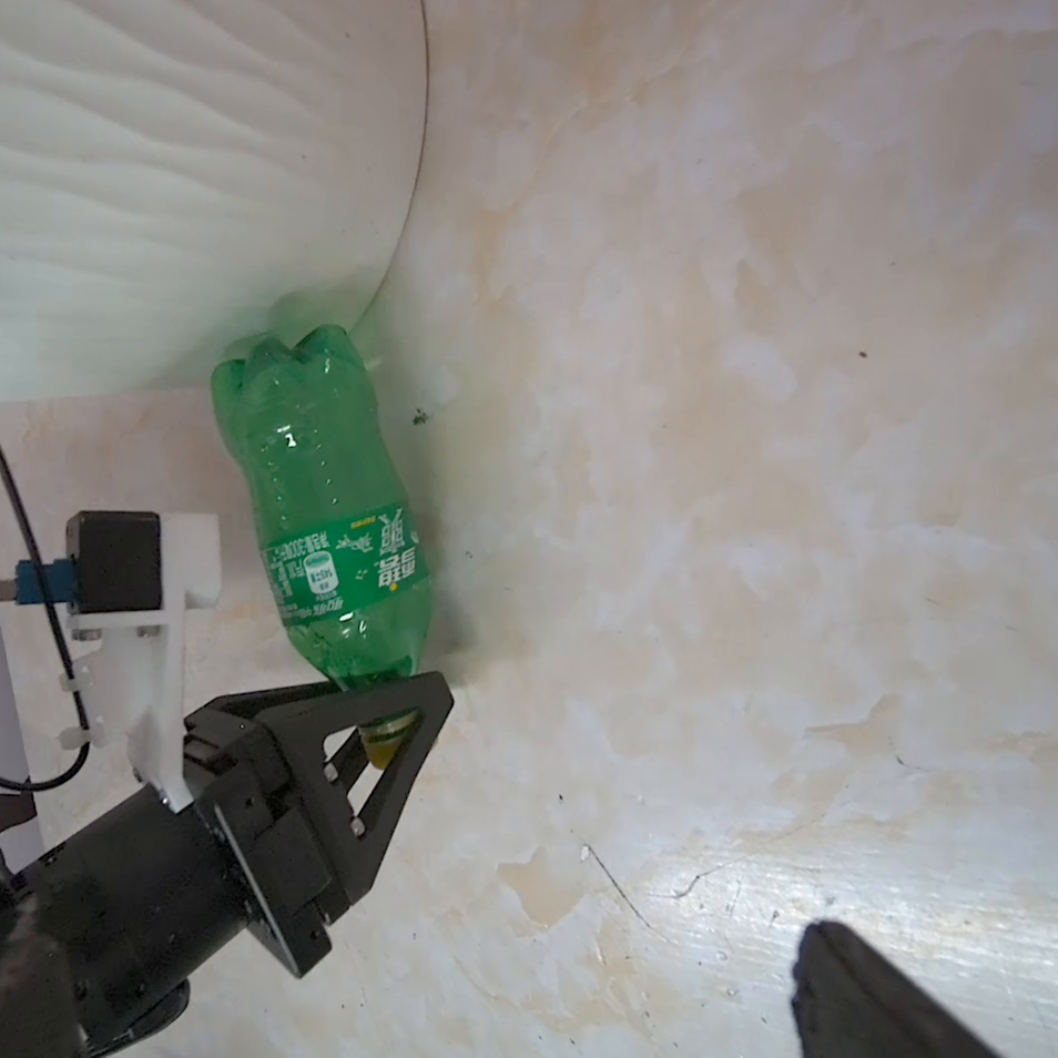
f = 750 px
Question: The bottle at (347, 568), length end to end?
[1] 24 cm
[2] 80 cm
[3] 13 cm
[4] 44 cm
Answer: [3] 13 cm

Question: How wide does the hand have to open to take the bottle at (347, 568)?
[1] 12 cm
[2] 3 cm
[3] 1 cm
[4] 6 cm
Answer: [4] 6 cm

